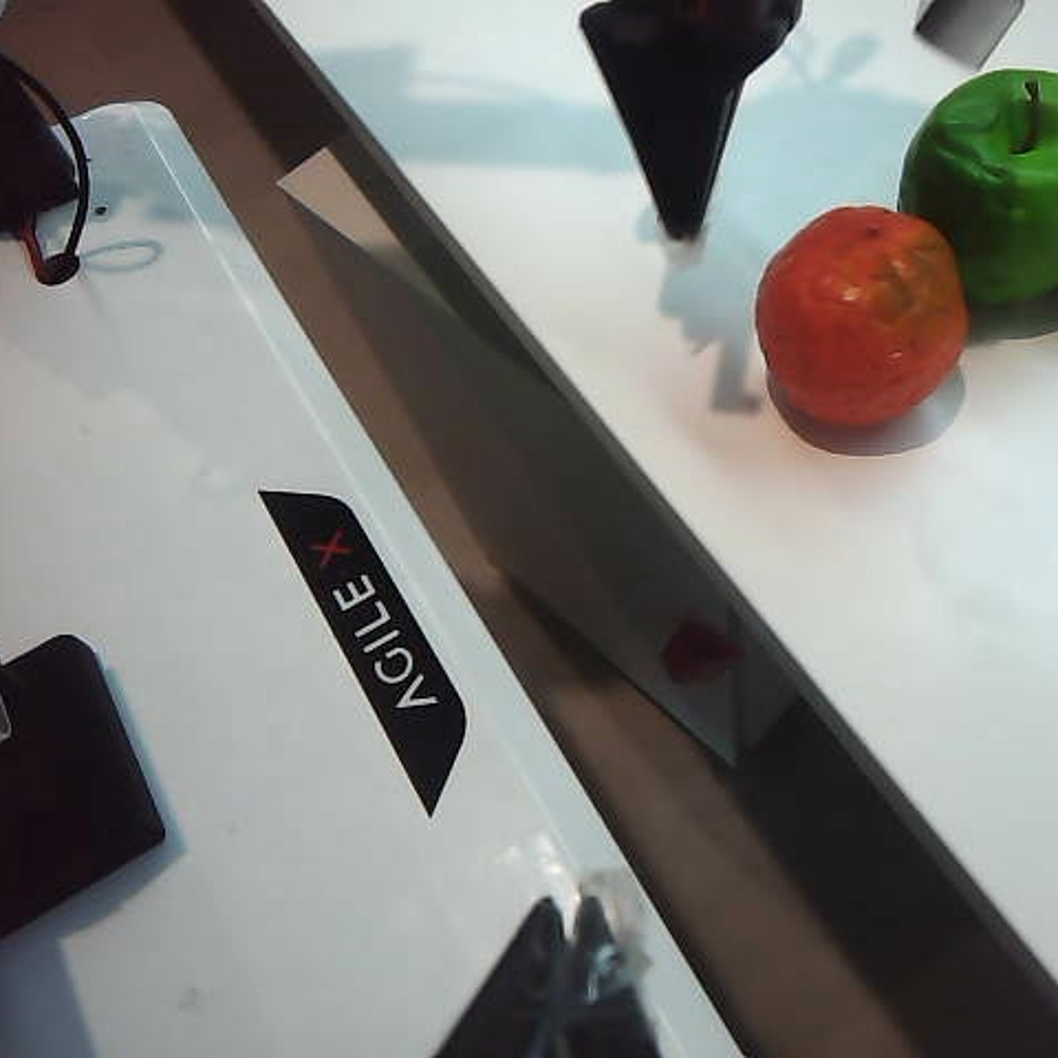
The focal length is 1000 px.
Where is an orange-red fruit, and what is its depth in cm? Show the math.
Position in the image: (862, 314)
Opposite edges: (861, 208), (861, 424)
Apparent size = 424 - 208 = 216 px
Actual size ≈ 7.3 cm
Distance from the camera = focal length × actual size / apparent size = 1000 × 7.3 / 216 = 33.8 cm
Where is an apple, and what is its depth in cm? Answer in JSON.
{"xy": [1015, 166], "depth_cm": 34.6}
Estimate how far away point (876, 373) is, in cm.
33.6
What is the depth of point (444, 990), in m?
0.304
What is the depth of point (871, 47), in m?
0.479
